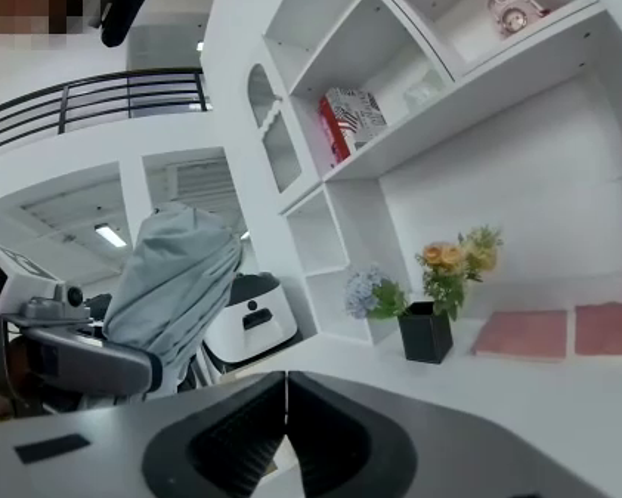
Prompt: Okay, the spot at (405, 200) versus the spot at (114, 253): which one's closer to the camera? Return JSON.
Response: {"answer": "spot at (405, 200)"}

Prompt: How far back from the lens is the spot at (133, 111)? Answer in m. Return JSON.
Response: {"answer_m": 1.739}

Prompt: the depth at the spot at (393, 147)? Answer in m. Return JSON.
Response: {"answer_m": 0.511}

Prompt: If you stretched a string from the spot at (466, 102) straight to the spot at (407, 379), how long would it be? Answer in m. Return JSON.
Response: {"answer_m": 0.574}

